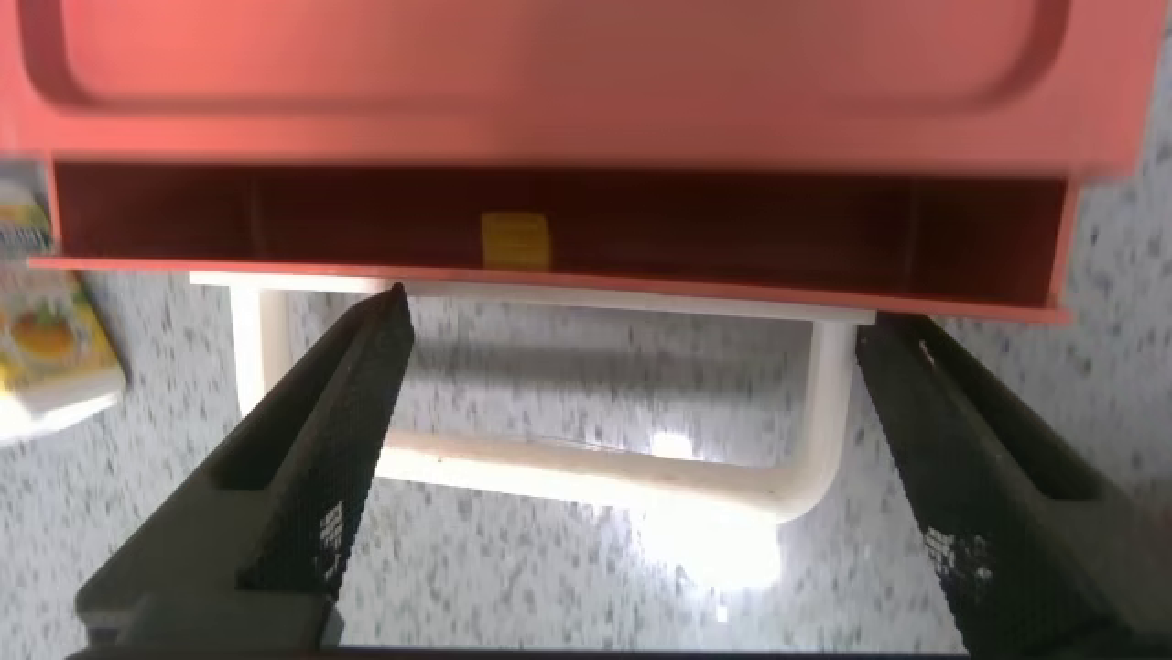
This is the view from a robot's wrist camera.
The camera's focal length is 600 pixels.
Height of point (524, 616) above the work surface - 0.000 m
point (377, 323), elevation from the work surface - 0.077 m
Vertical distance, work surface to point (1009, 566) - 0.095 m
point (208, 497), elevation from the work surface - 0.116 m
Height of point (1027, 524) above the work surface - 0.097 m
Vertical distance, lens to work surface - 0.170 m
